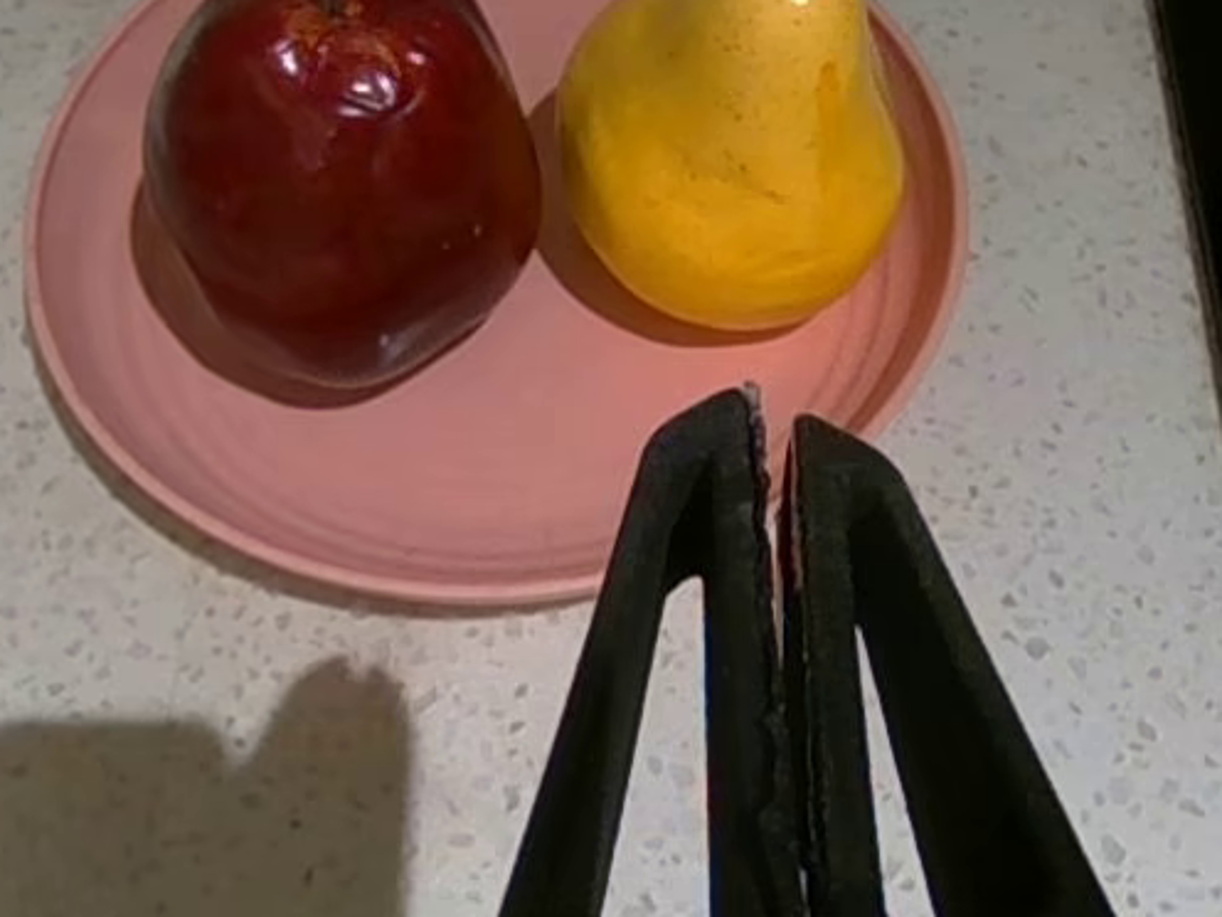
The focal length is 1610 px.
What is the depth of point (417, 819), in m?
0.289
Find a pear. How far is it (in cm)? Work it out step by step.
Pixel: (730, 139)
Edges: (561, 139), (887, 104)
Size in pixels = sqrt((887 - 561)^2 + (139 - 104)^2) = 328 px
Physical size ≈ 6.2 cm
Distance = focal length * physical size / size in pixels = 1610 * 6.2 / 328 = 30.4 cm
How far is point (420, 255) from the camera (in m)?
0.281
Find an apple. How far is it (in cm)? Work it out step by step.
Pixel: (336, 126)
Edges: (177, 245), (498, 57)
Size in pixels = sqrt((498 - 177)^2 + (245 - 57)^2) = 372 px
Physical size ≈ 6.5 cm
Distance = focal length * physical size / size in pixels = 1610 * 6.5 / 372 = 28.1 cm
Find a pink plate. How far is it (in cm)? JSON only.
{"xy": [434, 489], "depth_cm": 31.5}
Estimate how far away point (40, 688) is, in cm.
29.8
